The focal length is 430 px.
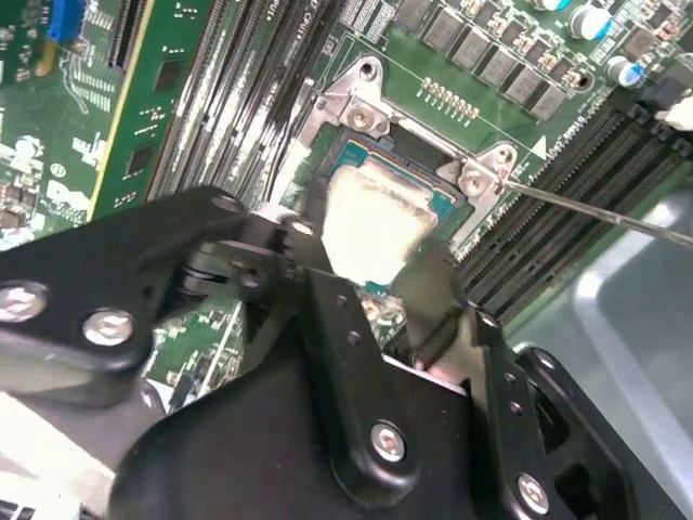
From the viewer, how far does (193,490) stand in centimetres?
5.0

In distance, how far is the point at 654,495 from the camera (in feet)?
0.28

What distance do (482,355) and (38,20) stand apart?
0.15 m

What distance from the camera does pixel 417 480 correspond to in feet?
0.20

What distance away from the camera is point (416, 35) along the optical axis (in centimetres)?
12.9

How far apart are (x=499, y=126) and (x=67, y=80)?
0.14 m

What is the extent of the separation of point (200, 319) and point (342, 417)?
0.504 ft

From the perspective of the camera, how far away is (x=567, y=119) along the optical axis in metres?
0.14

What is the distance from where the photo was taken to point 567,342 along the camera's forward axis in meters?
0.17

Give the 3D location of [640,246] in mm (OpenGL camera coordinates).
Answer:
(115, 5, -165)

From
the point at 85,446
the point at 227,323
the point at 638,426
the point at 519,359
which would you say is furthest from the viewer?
the point at 227,323

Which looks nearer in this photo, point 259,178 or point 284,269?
point 284,269

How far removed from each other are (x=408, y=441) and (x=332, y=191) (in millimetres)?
98

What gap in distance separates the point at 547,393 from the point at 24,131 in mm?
187

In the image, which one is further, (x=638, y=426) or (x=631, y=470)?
(x=638, y=426)

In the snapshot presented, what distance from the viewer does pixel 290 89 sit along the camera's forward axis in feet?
0.46

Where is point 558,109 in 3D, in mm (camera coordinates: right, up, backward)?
(71, 49, -141)

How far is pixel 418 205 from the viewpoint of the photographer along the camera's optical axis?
0.503ft

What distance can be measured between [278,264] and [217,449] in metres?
0.05

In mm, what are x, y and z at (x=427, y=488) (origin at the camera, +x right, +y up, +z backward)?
(13, -36, -66)

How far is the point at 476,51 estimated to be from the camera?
129mm

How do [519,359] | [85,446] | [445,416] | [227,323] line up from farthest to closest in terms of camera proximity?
[227,323] → [519,359] → [445,416] → [85,446]

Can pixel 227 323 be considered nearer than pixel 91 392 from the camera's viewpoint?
No
